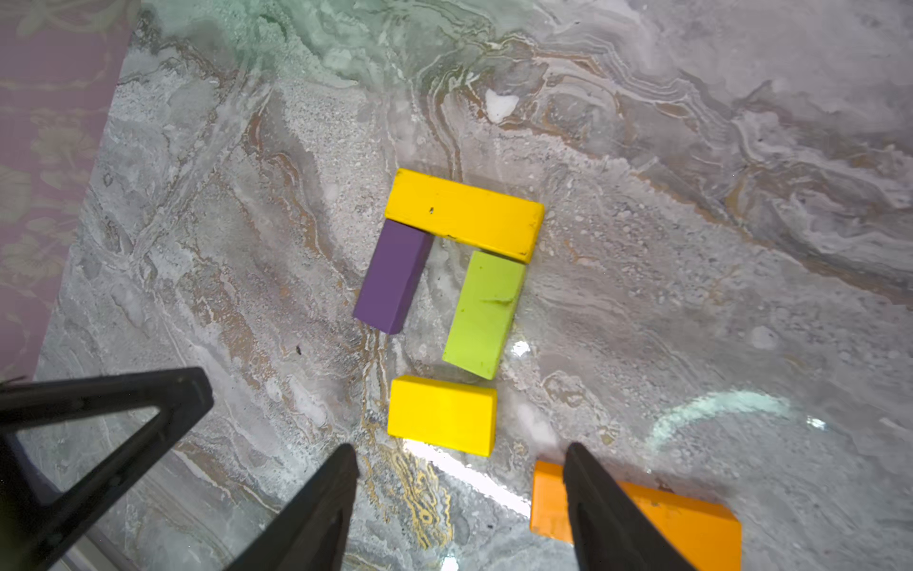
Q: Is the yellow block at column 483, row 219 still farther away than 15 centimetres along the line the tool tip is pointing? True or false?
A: false
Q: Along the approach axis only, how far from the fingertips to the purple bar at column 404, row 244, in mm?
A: 116 millimetres
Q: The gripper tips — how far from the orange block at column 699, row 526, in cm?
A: 12.6 centimetres
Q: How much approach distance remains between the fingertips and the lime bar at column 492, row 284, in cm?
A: 9.1 centimetres
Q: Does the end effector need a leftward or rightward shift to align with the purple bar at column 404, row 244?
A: left
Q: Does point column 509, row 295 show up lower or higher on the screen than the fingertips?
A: higher
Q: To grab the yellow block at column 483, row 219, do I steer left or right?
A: right
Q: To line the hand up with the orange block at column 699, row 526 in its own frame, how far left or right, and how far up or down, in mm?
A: right 106 millimetres; down 65 millimetres
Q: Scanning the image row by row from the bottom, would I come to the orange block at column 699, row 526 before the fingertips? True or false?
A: true
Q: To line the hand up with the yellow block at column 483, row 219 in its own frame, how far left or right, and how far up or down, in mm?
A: right 13 millimetres; up 37 millimetres
